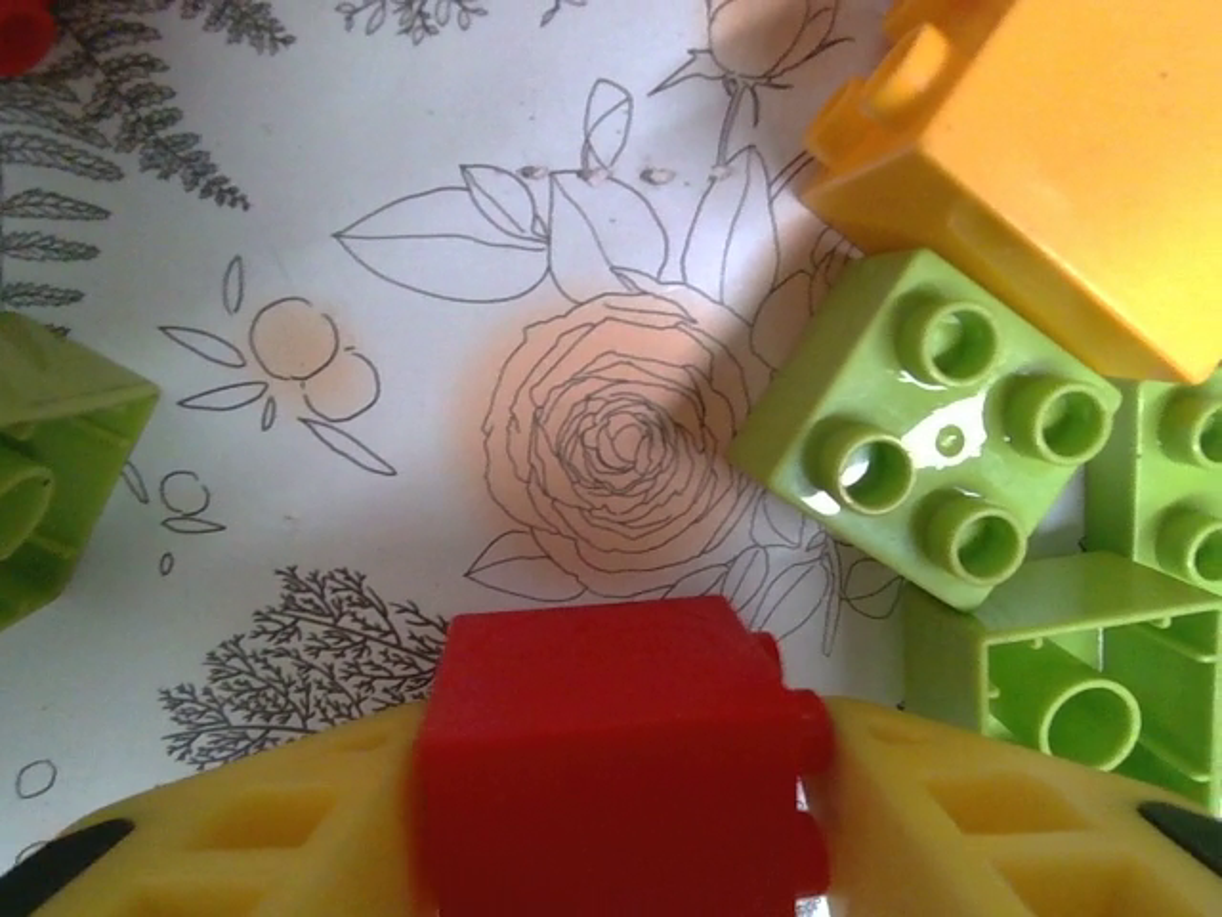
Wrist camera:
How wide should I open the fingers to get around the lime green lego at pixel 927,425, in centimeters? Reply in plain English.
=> The real-world width of the lime green lego at pixel 927,425 is close to 3.5 cm.
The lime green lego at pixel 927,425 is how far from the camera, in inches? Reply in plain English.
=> Looking through the camera, the lime green lego at pixel 927,425 is about 3.3 in away.
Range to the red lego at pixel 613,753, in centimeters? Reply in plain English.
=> The z-distance from the camera to the red lego at pixel 613,753 is 7.0 cm.
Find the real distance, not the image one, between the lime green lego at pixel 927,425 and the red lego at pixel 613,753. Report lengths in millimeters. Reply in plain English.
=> Straight-line distance, the lime green lego at pixel 927,425 to the red lego at pixel 613,753: 49 mm.
